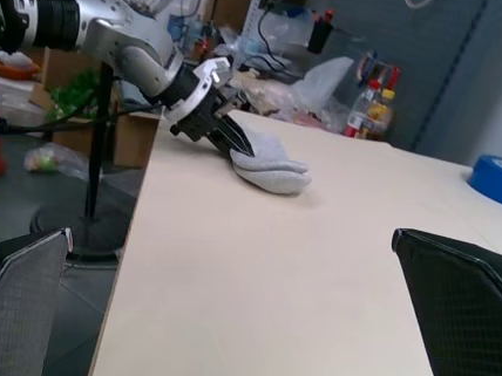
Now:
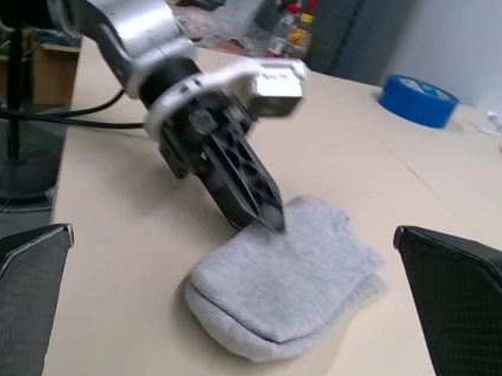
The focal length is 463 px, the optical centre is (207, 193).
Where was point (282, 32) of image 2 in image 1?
[362, 107]
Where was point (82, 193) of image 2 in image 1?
[150, 264]
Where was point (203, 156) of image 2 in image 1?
moved
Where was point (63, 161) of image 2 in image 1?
[135, 227]
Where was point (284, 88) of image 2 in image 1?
moved
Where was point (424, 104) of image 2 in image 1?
out of view
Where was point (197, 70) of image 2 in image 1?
moved
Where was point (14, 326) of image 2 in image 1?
on the gripper
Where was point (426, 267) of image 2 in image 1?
on the gripper
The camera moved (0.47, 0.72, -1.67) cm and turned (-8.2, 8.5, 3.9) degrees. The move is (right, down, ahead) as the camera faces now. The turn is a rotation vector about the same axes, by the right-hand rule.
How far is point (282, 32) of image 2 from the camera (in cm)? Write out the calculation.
Same point in image 1: (362, 107)
Lens distortion: small
Without the rotation = (362, 107) rotated by (8.2, -8.5, -3.9) degrees = (285, 32)
Disparity in x = 285 − 282 = 3 px, too small to triangulate
Estimated depth ≈ 113.3 cm
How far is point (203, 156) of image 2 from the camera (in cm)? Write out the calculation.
Same point in image 1: it moved, so can't triangulate
Estimated depth ≈ 31.0 cm
